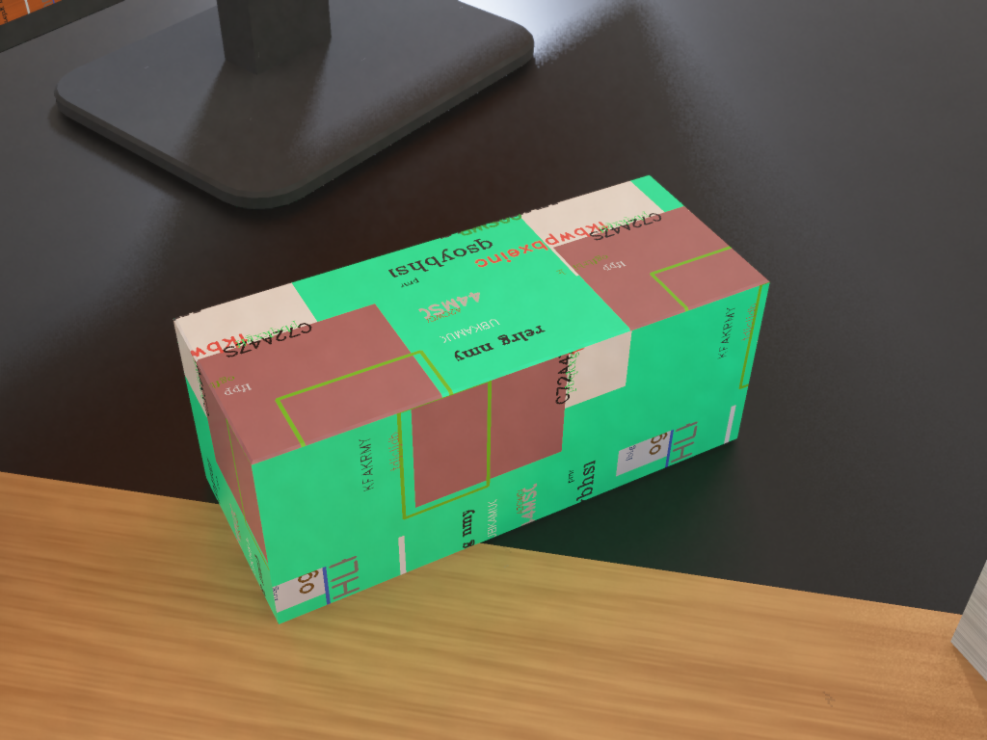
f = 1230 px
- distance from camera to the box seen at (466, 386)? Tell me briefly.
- Roughly 37.1 cm.
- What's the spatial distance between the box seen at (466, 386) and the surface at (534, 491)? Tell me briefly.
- Around 6.5 cm, point to point.
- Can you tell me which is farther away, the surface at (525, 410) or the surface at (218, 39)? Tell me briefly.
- the surface at (218, 39)
